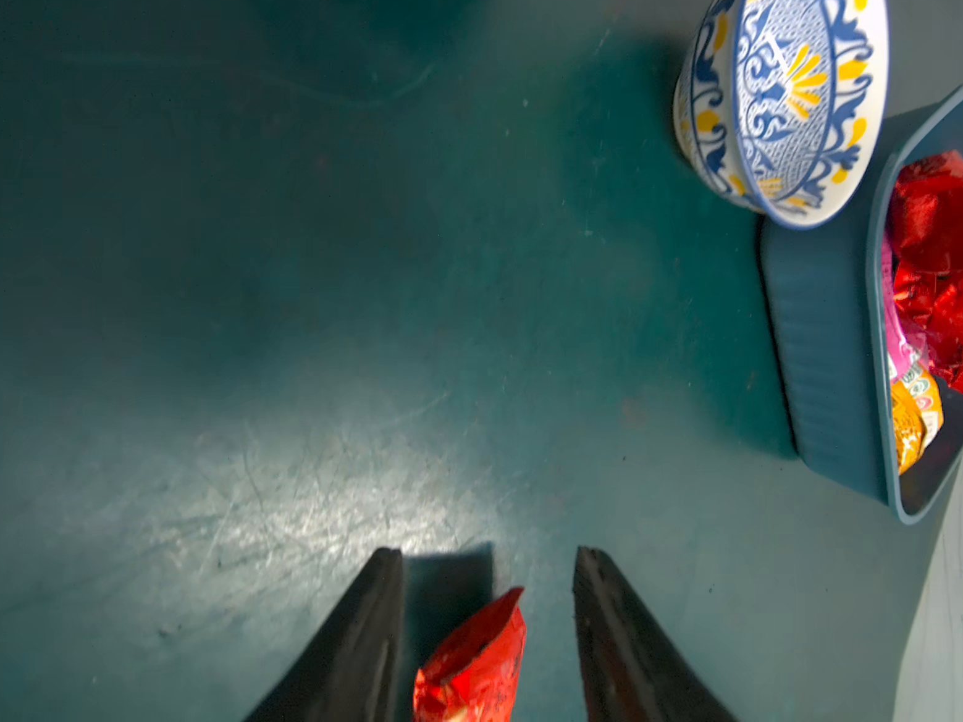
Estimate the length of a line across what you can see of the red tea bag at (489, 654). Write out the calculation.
True size ≈ 3.9 cm
Endpoints: (433, 654), (522, 654)
Size in the image = 522 - 433 = 89 px
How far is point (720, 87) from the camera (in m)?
0.160
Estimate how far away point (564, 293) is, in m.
0.196
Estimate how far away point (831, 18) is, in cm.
19.0
